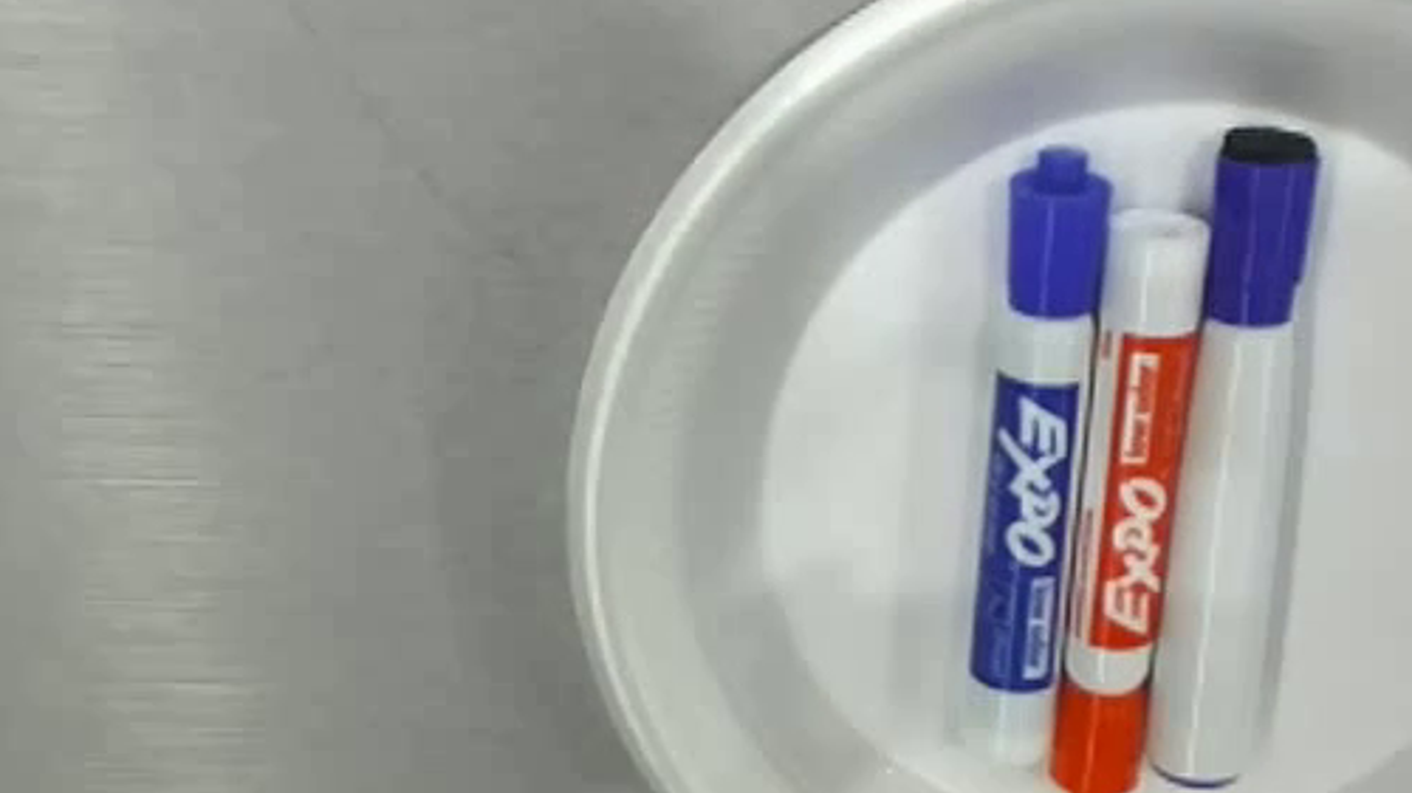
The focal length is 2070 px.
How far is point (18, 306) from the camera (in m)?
0.392
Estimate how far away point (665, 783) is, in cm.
40.5
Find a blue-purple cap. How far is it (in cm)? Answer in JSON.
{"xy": [1057, 187], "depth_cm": 36.4}
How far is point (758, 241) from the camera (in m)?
0.366
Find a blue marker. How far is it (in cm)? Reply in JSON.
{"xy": [1046, 309], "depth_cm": 37.0}
